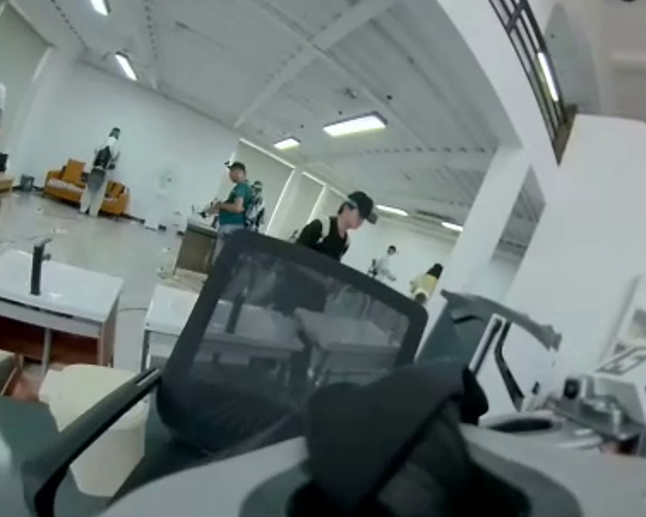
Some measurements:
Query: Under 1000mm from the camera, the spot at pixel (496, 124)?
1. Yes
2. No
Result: 2
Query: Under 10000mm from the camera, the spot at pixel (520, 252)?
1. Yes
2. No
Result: 1
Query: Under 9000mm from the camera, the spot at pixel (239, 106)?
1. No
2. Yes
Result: 2
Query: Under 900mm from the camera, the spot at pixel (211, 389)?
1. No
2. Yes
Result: 2
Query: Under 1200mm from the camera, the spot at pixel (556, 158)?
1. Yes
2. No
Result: 2
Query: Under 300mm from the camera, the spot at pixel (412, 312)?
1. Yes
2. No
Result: 2
